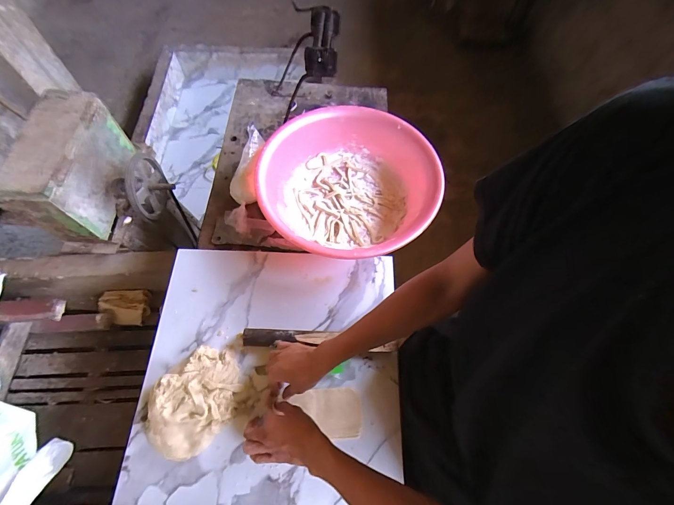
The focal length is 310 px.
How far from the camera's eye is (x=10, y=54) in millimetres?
1249

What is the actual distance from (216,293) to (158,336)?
5.40 inches

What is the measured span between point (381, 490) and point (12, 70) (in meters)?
1.976

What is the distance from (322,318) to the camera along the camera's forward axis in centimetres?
66.1

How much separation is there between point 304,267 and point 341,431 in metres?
0.338

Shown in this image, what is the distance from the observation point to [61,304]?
0.804 meters

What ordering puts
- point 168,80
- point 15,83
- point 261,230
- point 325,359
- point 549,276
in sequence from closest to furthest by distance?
1. point 549,276
2. point 325,359
3. point 261,230
4. point 15,83
5. point 168,80

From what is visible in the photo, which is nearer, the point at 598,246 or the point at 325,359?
the point at 598,246

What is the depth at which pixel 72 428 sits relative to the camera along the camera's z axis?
896mm

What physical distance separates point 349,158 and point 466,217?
4.220ft

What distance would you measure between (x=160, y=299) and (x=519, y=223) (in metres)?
1.134

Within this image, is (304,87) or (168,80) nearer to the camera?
(304,87)

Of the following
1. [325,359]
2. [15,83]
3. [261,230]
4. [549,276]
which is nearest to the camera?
[549,276]

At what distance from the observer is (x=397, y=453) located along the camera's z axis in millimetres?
558

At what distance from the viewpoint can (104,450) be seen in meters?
0.877

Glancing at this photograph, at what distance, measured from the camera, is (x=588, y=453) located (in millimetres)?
199

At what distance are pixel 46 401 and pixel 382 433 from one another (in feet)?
3.350

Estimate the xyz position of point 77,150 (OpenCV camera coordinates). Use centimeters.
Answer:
(-67.0, -26.4, 79.4)

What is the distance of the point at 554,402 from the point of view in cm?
22.9

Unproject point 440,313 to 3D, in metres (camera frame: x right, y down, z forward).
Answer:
(0.149, 0.087, 0.442)

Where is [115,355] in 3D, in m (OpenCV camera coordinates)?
(-0.707, 0.330, 0.983)

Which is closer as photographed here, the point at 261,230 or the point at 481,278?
the point at 481,278

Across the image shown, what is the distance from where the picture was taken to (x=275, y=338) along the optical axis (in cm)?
60.7
